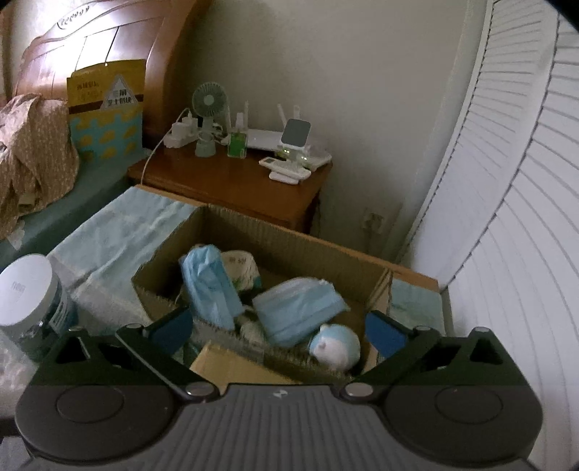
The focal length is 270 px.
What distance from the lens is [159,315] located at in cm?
22.6

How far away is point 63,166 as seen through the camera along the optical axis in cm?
52.9

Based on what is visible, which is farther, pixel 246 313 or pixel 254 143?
pixel 254 143

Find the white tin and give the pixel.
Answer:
(27, 294)

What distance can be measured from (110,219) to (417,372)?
445mm

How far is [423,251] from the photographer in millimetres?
665

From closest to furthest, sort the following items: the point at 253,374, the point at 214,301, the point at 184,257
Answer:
the point at 253,374, the point at 214,301, the point at 184,257

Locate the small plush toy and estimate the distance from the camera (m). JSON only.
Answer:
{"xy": [335, 348], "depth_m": 0.214}

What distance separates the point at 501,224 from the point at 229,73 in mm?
865

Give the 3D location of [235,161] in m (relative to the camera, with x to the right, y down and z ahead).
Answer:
(-0.136, -0.239, 0.701)

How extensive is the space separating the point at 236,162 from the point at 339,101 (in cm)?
36.1

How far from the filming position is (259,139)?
75.4cm

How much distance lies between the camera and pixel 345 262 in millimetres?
285

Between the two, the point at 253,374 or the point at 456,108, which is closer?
the point at 253,374

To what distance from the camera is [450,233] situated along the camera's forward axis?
0.513 meters

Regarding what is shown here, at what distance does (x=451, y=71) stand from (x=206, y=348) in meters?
0.862

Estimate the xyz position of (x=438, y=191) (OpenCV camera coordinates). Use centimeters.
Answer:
(44.3, -16.7, 68.1)

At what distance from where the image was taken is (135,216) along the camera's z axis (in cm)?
37.9

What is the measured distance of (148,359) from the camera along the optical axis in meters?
0.068
